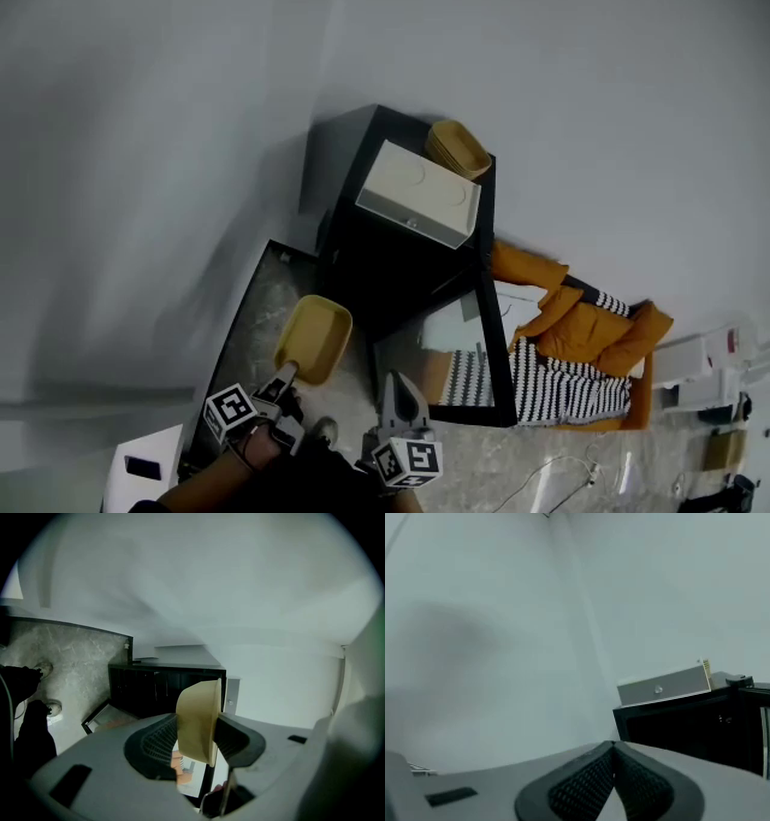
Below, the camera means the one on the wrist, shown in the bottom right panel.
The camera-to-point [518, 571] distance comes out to 759 mm.
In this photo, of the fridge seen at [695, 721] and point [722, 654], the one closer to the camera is the fridge seen at [695, 721].
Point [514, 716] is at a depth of 567 mm.
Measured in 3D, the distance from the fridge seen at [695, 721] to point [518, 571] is 1010 mm.
